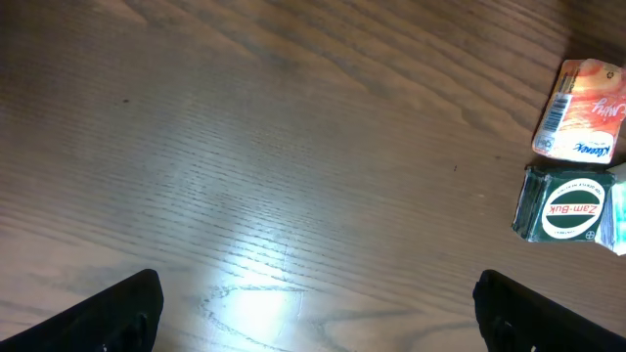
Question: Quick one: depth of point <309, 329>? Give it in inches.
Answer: Approximately 12.1 inches

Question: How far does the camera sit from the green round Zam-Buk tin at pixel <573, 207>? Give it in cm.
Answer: Approximately 26.4 centimeters

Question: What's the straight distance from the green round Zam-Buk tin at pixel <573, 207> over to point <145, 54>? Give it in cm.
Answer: Approximately 35.7 centimeters

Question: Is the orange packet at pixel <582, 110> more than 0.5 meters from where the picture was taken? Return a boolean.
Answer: False

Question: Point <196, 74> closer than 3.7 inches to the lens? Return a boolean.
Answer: False

